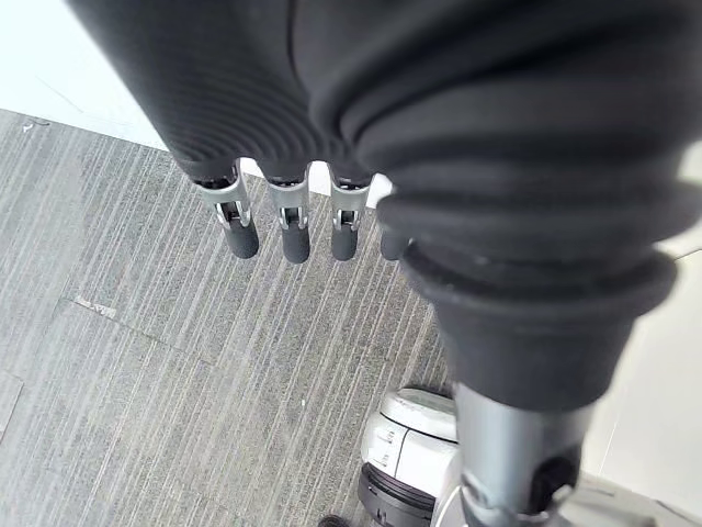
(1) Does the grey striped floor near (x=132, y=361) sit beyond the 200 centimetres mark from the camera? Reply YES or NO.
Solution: NO
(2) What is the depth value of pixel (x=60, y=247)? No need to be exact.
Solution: 68 centimetres or so.
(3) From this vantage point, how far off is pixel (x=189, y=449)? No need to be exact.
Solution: About 58 centimetres.
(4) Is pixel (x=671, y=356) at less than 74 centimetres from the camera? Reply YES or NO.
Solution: YES
